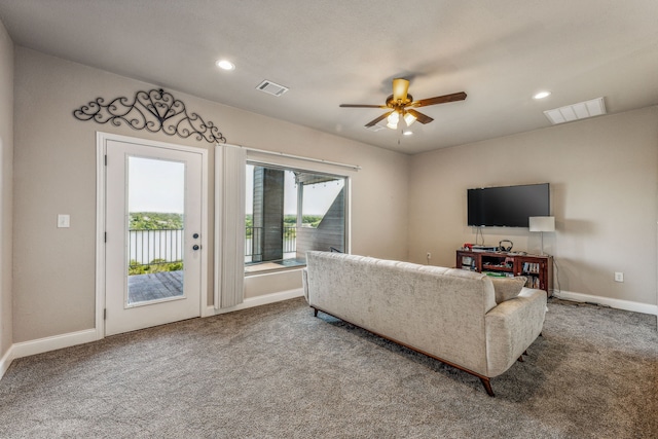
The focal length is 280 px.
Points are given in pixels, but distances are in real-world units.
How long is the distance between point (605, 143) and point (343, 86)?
3806 millimetres

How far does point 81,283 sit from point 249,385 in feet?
6.61

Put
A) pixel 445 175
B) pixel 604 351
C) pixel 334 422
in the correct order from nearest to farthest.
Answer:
pixel 334 422 < pixel 604 351 < pixel 445 175

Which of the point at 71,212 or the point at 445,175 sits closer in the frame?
the point at 71,212

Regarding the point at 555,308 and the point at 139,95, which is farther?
the point at 555,308

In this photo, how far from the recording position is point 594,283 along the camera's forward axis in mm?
4004

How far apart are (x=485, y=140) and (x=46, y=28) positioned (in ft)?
19.1

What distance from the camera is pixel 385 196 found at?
5.74m

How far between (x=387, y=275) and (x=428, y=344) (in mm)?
630

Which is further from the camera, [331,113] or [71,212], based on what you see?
[331,113]

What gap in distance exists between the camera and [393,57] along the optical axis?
8.23 ft

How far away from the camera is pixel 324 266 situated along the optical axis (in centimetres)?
313

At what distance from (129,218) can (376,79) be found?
2990 mm

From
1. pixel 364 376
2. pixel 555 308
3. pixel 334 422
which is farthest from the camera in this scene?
pixel 555 308

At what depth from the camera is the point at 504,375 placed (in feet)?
7.13

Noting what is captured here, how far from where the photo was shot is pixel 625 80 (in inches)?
114

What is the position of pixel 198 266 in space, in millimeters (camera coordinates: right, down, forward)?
(-1592, 579, 3424)

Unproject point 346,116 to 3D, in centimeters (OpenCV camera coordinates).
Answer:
(26, -146, 398)

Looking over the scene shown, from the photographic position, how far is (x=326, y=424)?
5.47 feet

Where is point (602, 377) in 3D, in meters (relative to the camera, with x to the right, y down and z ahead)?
(2.09, 1.21, 2.14)

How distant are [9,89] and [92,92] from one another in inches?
22.3

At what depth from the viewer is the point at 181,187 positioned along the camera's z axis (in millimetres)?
3303

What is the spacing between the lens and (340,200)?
5270 millimetres
